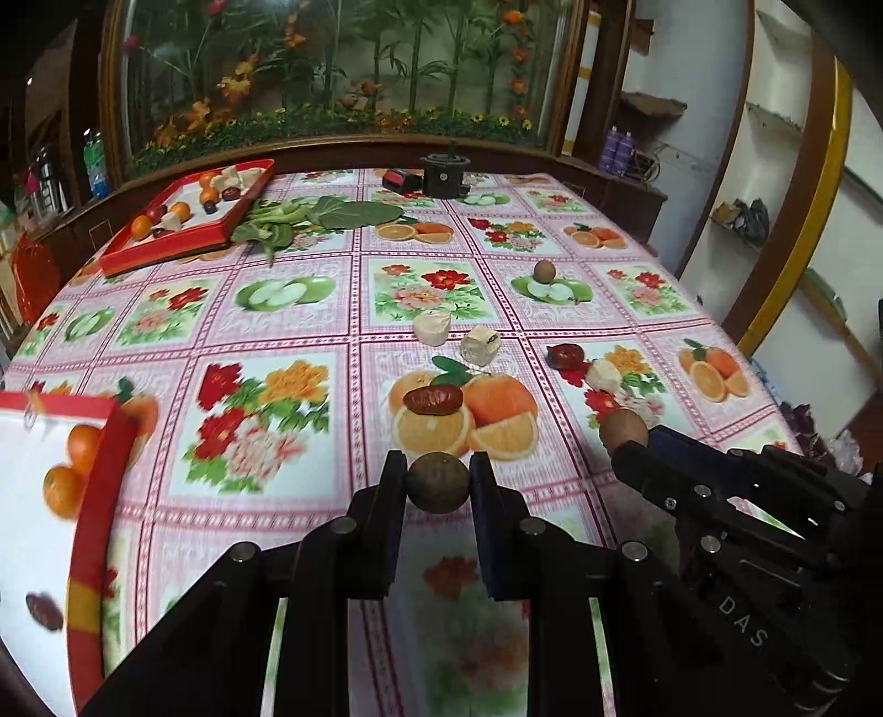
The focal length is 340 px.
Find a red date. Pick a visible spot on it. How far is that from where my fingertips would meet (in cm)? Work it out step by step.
Where the fingertips would meet: pixel (436, 462), depth ≈ 13.1 cm
Red date: pixel (442, 399), depth ≈ 18.2 cm
Ahead = object depth − fingertip depth = 18.2 − 13.1 = 5.1 cm
Right of the fingertips ≈ 0.3 cm
Down from the fingertips ≈ -2.1 cm
Total distance = √(ahead² + right² + down²) = √(5.1² + 0.3² + (-2.1)²) = 5.5 cm
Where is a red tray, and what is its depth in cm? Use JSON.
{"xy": [219, 240], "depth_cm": 27.1}
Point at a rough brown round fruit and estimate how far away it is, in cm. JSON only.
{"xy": [436, 481], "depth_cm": 10.3}
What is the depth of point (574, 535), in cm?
13.9
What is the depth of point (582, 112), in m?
1.045
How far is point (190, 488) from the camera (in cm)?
12.8
